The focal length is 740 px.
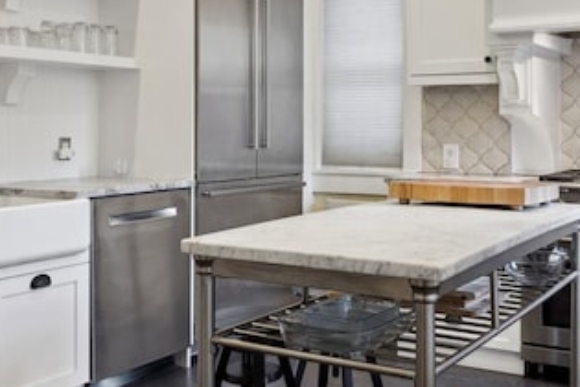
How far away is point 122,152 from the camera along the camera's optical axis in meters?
4.19

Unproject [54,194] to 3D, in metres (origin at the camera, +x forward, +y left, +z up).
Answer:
(3.39, 1.02, 0.00)

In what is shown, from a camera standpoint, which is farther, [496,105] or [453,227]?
[496,105]

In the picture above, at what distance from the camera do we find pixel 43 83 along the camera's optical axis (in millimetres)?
3957

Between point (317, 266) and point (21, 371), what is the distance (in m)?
1.96

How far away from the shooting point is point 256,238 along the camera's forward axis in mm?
1847

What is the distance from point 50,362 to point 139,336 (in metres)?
0.50

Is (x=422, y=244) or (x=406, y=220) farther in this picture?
(x=406, y=220)

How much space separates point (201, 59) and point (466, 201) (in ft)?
6.40

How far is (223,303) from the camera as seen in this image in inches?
162

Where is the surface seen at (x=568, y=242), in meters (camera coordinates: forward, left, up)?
(2.87, -1.10, -0.20)

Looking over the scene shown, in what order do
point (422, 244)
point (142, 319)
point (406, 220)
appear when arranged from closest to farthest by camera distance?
point (422, 244), point (406, 220), point (142, 319)

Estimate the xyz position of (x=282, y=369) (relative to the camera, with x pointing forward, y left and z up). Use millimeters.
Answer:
(2395, 16, -546)

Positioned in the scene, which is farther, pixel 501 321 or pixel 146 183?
pixel 146 183

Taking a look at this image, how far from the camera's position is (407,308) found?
208cm

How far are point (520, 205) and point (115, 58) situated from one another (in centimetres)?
241

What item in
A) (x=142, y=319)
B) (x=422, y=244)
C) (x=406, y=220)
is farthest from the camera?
(x=142, y=319)

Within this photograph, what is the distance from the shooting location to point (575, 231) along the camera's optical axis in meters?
2.45

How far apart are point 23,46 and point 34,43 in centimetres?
17

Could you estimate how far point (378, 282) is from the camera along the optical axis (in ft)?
5.16

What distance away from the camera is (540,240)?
211 cm

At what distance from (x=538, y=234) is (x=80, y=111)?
9.42ft

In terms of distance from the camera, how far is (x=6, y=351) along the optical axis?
309 centimetres
